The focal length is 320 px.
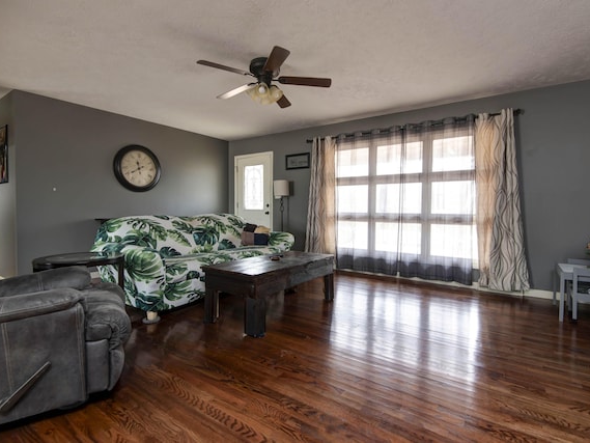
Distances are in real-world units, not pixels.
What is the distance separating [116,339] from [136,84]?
9.38ft

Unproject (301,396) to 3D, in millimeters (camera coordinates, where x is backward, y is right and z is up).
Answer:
(-1697, 35, -944)

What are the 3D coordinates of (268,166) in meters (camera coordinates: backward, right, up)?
(-5.78, -0.49, 1.00)

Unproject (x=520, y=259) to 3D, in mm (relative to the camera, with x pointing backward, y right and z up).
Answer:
(-3521, 2549, -436)

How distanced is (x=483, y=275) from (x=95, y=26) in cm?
450

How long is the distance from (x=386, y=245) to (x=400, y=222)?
400 millimetres

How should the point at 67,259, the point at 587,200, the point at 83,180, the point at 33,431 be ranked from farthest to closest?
1. the point at 83,180
2. the point at 587,200
3. the point at 67,259
4. the point at 33,431

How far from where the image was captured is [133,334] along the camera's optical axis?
2.53 meters

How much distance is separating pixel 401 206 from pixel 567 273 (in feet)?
6.34

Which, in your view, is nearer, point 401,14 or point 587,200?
point 401,14

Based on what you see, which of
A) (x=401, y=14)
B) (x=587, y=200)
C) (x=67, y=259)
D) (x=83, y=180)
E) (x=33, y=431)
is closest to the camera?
(x=33, y=431)

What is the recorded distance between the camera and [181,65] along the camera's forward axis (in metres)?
2.99

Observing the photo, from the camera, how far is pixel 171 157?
5.29 metres

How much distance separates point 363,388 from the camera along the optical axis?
5.80 ft

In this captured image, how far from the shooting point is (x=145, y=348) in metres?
2.29

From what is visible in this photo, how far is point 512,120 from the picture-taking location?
3.51 metres

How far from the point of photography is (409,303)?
3.32 meters

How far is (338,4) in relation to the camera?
2.08 metres

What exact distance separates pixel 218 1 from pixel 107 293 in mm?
2007

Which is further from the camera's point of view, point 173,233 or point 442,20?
point 173,233

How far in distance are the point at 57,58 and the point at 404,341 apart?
12.6 ft

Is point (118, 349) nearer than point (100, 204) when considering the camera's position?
Yes

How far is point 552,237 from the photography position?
345cm
